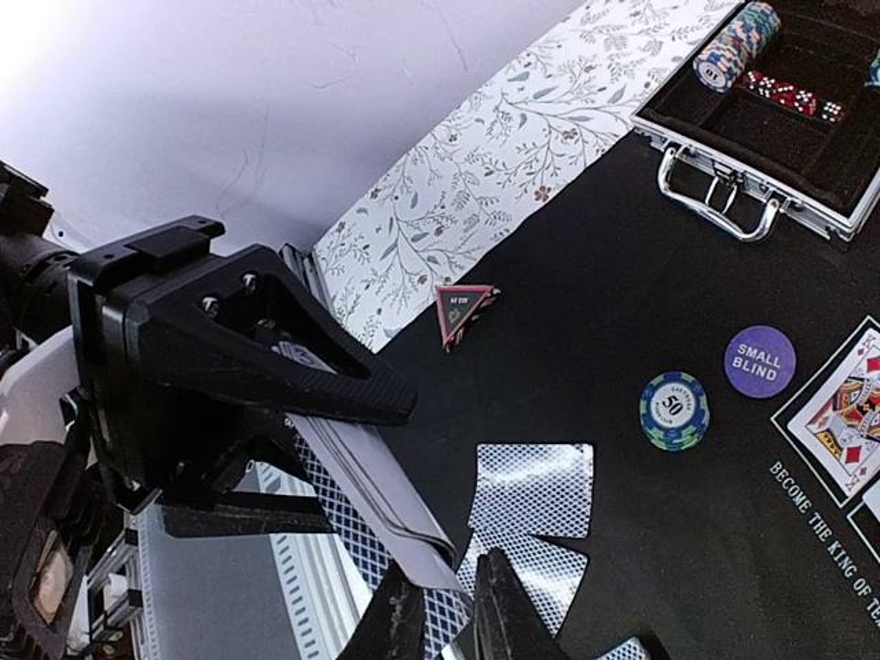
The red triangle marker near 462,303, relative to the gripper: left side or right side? right
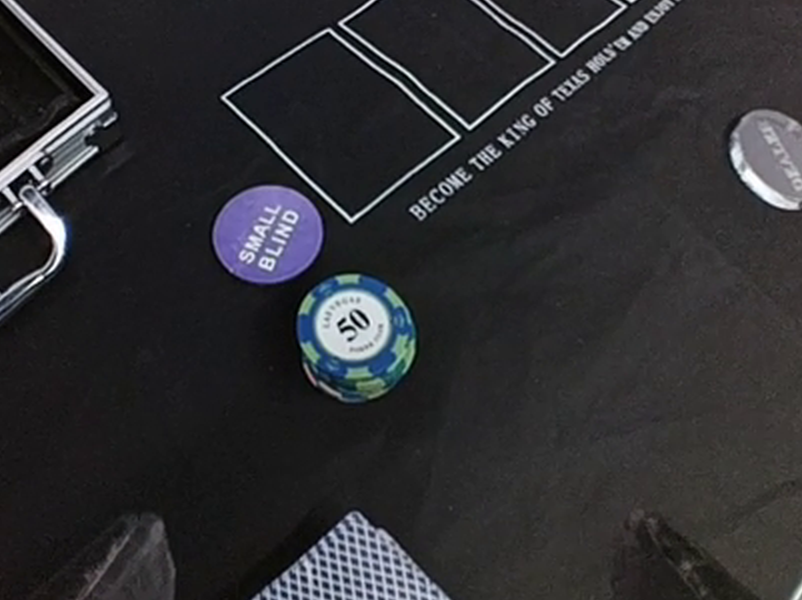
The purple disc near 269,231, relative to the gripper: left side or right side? left
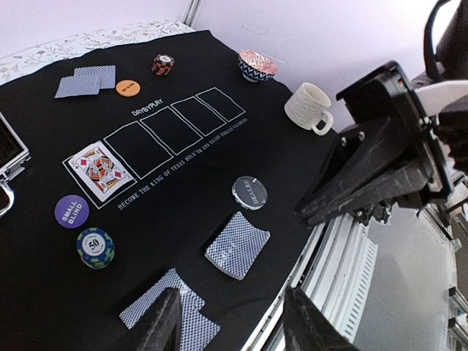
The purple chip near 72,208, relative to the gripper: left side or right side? left
